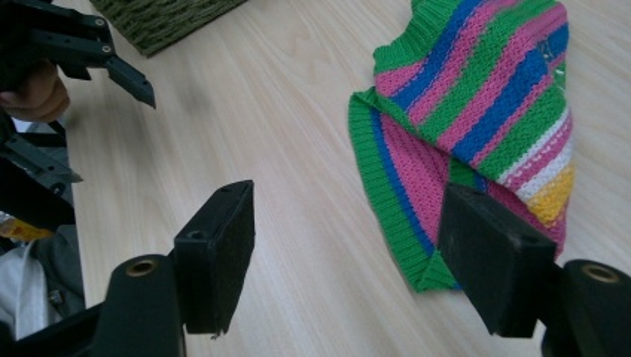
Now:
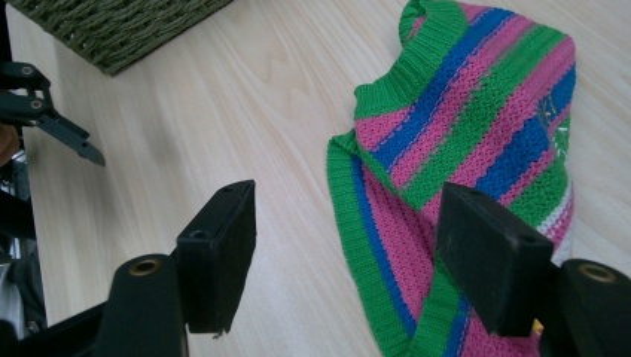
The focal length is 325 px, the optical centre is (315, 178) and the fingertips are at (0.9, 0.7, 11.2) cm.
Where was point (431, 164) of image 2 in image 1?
[444, 104]
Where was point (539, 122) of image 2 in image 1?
[539, 53]
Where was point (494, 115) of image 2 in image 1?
[499, 53]
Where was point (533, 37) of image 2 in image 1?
out of view
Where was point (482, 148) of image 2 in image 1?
[490, 84]
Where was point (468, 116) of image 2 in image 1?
[476, 59]
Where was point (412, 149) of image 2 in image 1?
[427, 94]
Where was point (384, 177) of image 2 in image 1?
[402, 117]
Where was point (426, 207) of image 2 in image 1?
[441, 137]
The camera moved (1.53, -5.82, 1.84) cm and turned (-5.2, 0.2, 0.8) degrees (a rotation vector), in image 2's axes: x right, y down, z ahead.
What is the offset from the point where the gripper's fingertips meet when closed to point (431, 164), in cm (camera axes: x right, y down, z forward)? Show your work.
Same point in image 1: (444, 104)
Lens distortion: small
With the camera's turn undone = (444, 104) rotated by (5.2, -0.2, -0.8) degrees = (445, 71)
Shift in y = 71 - 164 = -93 px
Pixels from centre = 71 - 178 = -107 px
Depth = (focal length * move down - pixels from centre * move ahead) / shift = (325 * (-5.82) - (-107) * 1.84) / (-93) = (-1891.5 - (-196.88)) / (-93) = -1694.62 / (-93) = 18.2 cm
Right of the camera = (x - centre x) * depth / focal length = (431 - 315) * 18.2 / 325 = 6.5 cm
Down from the camera = (y - centre y) * depth / focal length = (164 - 178) * 18.2 / 325 = -0.8 cm
Offset = (right, down, depth) - fingertips = (6.5, -0.8, 18.2) - (0.9, 0.7, 11.2) = (5.6, -1.5, 7.0) cm
Would closing now pinch that exact spot? no
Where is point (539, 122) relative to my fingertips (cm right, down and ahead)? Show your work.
Same point in image 1: (539, 53)
Lens distortion: small
With the camera's turn undone = (539, 53) rotated by (5.2, -0.2, -0.8) degrees = (544, 15)
Shift in y = 15 - 122 = -107 px
Pixels from centre = 15 - 178 = -163 px
Depth = (focal length * move down - pixels from centre * move ahead) / shift = (325 * (-5.82) - (-163) * 1.84) / (-107) = (-1891.5 - (-299.92)) / (-107) = -1591.58 / (-107) = 14.9 cm
Right of the camera = (x - centre x) * depth / focal length = (539 - 315) * 14.9 / 325 = 10.3 cm
Down from the camera = (y - centre y) * depth / focal length = (122 - 178) * 14.9 / 325 = -2.6 cm
Offset = (right, down, depth) - fingertips = (10.3, -2.6, 14.9) - (0.9, 0.7, 11.2) = (9.4, -3.3, 3.7) cm
Would closing now pinch that exact spot? no
